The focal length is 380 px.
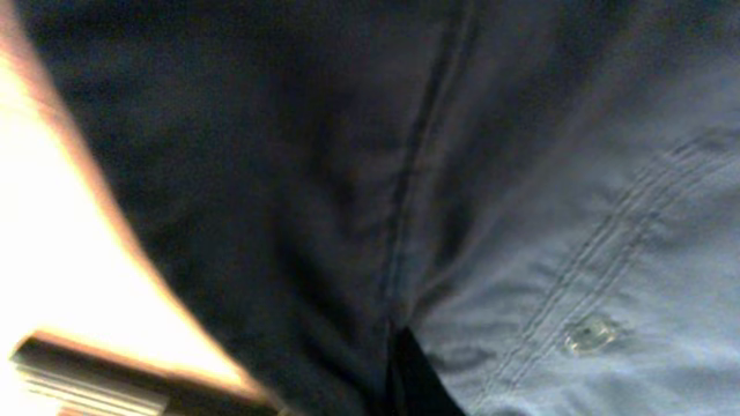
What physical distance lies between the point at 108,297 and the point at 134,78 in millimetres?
155

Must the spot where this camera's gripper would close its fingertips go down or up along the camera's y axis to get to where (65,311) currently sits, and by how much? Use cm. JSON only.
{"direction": "down", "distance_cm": 3.2}

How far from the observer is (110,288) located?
208 mm

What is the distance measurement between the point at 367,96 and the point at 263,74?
0.032 meters

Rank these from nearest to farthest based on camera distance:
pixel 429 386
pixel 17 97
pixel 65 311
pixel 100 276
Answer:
pixel 429 386 < pixel 17 97 < pixel 100 276 < pixel 65 311

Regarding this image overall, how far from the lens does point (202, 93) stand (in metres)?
0.120

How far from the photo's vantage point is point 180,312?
0.211 meters

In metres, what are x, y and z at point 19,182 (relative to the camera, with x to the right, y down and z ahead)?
(-0.152, -0.011, 0.159)

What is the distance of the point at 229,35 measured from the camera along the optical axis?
10.6cm

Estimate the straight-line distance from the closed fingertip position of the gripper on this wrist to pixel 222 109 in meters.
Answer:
0.086

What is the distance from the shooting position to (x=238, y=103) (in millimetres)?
120

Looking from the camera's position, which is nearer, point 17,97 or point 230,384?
point 17,97

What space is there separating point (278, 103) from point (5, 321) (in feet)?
0.957

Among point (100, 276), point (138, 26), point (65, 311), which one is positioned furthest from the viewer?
point (65, 311)

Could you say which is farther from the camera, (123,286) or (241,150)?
(123,286)

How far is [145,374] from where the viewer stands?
0.265 m

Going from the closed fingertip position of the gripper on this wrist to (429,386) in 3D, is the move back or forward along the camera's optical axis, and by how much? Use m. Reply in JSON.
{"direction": "back", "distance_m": 0.032}

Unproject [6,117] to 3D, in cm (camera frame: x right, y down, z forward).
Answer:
(-13.4, -3.3, 13.6)

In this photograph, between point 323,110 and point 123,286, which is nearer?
point 323,110

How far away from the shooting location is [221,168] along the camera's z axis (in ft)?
0.450

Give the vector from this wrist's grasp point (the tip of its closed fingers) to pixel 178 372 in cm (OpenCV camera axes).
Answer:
(-13.8, 8.4, 17.1)

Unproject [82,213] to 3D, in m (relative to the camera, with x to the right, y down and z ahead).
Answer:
(-0.130, 0.002, 0.166)

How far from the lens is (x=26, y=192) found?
163 mm

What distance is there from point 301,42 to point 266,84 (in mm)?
18

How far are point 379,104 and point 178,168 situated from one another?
0.262ft

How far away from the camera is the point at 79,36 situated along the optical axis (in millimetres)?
112
